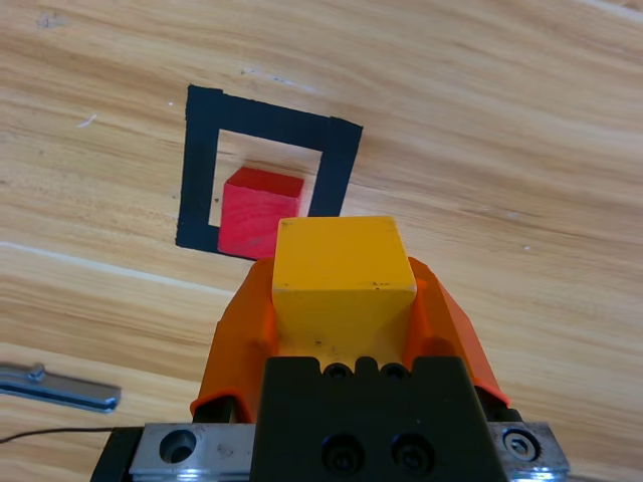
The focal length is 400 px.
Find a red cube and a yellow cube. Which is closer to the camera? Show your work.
Red cube: at (259, 196), depth ~ 20.1 cm
Yellow cube: at (343, 280), depth ~ 11.9 cm
Depths: 11.9 < 20.1
Closer: yellow cube
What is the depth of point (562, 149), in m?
0.23
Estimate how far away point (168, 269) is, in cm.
27.4
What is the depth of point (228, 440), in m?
0.08
